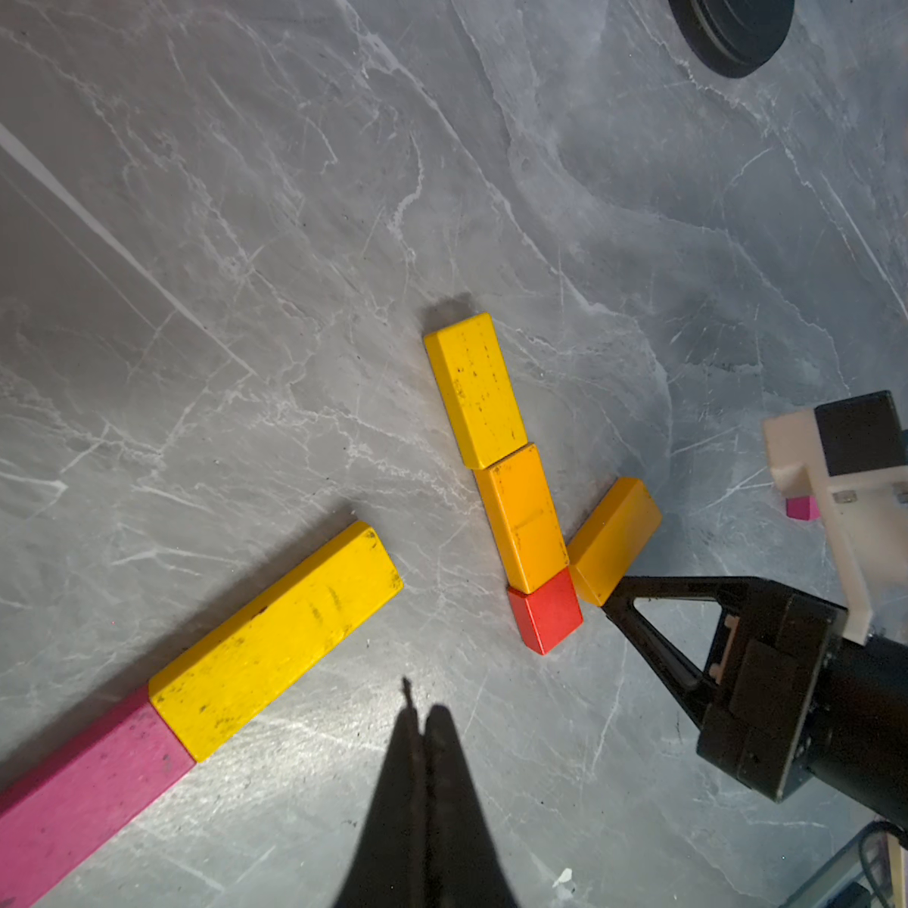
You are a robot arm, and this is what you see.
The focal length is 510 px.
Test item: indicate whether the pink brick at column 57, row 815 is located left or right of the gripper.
left
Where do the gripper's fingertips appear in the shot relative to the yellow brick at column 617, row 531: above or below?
below
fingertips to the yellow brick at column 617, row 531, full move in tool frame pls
right: 10.0 cm, down: 7.0 cm, forward: 15.8 cm
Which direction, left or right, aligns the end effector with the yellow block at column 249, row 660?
left
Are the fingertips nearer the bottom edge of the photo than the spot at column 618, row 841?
no
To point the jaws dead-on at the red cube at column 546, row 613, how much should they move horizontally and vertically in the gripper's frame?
right: 5.7 cm, down: 8.9 cm
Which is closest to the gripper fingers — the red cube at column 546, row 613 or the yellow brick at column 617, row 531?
the red cube
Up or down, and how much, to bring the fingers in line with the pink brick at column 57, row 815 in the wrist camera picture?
down: 7.6 cm
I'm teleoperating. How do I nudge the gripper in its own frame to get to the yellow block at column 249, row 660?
left: 6.3 cm, down: 5.6 cm, forward: 6.7 cm
